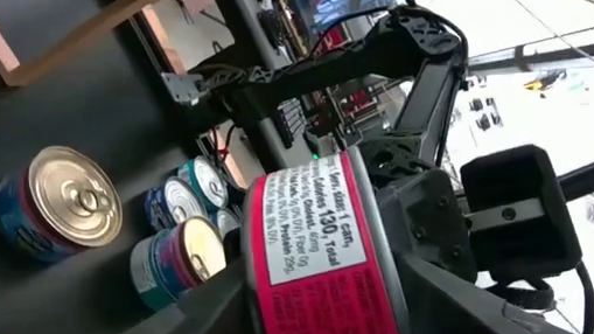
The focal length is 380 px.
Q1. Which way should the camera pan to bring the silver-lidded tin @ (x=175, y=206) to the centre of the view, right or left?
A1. left

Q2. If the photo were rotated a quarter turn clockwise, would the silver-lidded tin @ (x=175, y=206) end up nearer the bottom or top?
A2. top

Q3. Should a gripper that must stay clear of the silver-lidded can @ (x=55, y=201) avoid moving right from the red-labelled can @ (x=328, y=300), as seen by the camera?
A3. no

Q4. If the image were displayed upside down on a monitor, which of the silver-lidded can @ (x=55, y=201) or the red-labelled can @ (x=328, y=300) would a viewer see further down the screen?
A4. the silver-lidded can

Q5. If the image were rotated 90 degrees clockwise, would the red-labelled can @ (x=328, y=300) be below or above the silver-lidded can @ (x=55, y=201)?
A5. below

